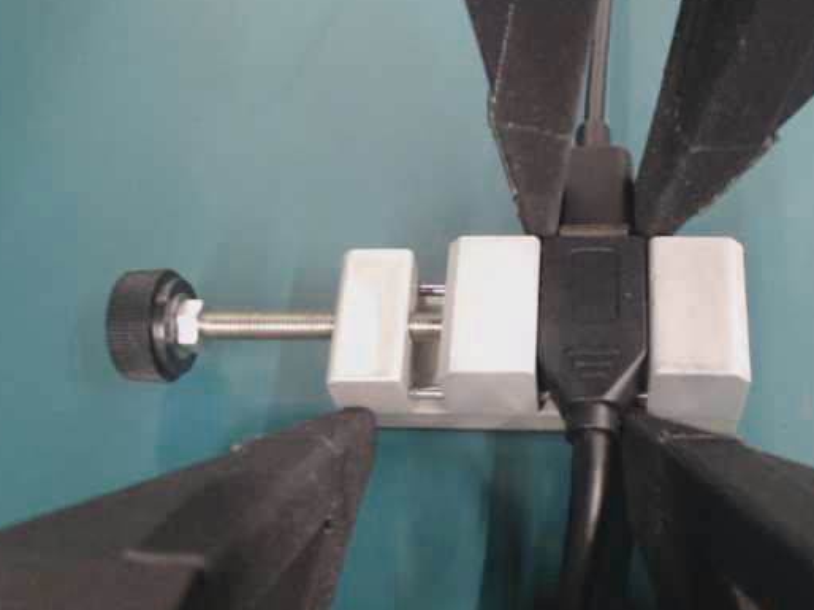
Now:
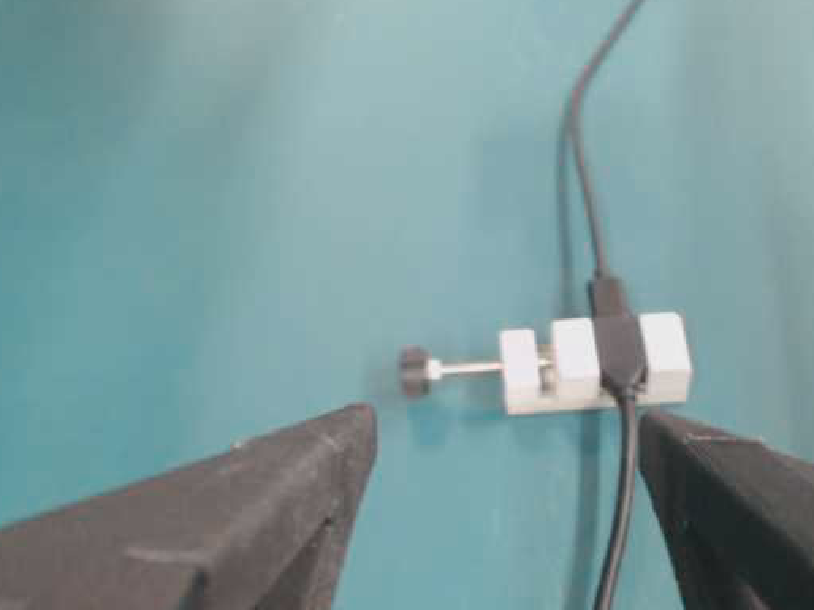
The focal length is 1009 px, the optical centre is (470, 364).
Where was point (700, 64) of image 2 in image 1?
out of view
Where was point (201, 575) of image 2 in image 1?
on the gripper
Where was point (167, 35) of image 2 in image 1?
out of view
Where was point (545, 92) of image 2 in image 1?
out of view
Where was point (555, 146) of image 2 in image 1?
out of view
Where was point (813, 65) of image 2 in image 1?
out of view
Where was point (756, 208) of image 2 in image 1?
out of view
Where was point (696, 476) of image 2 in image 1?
on the gripper
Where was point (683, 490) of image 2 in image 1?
on the gripper
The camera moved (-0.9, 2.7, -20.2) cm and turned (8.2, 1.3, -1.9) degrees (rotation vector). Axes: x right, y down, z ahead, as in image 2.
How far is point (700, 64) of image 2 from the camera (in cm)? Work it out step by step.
Same point in image 1: out of view, so can't triangulate
Depth by eye: about 45.2 cm
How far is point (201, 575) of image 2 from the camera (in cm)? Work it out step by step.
Same point in image 1: it moves with the camera, so can't triangulate
Depth by eye: about 7.8 cm
